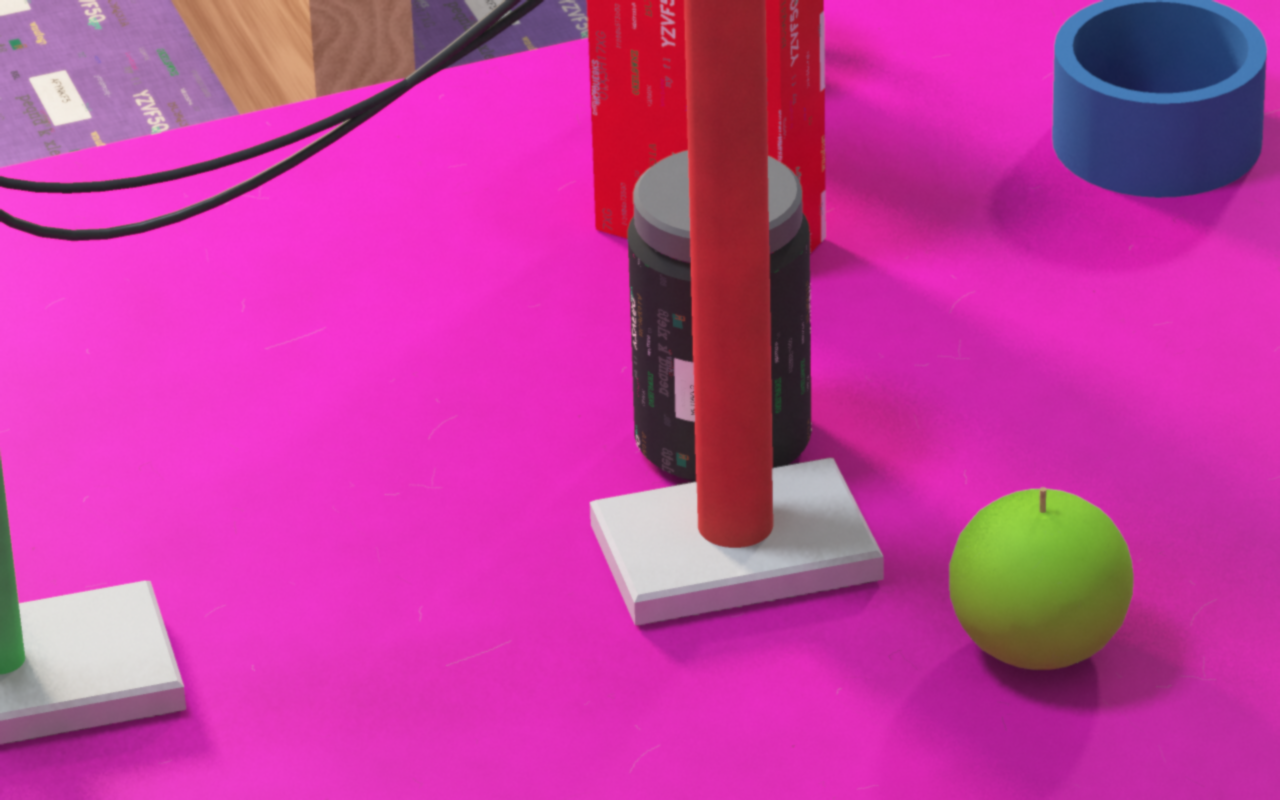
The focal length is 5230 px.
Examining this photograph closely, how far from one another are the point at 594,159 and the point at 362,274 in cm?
11.0

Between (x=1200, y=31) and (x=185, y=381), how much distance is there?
1.575 ft

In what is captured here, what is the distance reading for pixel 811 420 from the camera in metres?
2.108

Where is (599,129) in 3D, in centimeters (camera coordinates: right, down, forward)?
(-1.7, -11.5, 221.4)

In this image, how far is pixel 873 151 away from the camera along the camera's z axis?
2.292 metres

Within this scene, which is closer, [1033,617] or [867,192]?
[1033,617]

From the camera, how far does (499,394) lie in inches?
84.62

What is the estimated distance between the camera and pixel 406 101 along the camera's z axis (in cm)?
233.6

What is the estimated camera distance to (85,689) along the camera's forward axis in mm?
1973

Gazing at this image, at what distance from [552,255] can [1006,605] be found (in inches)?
14.00

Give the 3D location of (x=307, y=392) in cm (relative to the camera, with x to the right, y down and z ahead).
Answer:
(-13.7, -0.3, 215.4)

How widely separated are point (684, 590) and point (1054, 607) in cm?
15.2

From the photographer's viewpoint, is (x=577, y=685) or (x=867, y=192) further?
(x=867, y=192)

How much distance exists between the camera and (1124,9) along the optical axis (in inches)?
90.39

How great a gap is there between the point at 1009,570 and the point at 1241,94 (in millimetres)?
367

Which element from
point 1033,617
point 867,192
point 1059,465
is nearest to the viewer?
point 1033,617

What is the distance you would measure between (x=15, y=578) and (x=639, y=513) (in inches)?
9.90

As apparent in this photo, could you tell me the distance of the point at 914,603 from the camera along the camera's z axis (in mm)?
2027

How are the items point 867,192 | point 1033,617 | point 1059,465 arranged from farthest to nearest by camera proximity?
1. point 867,192
2. point 1059,465
3. point 1033,617

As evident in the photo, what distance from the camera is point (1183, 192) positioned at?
2255 mm

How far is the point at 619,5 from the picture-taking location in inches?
85.52

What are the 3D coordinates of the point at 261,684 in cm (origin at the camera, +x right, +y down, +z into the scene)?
(-14.5, 10.9, 199.7)

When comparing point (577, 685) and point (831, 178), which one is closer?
point (577, 685)
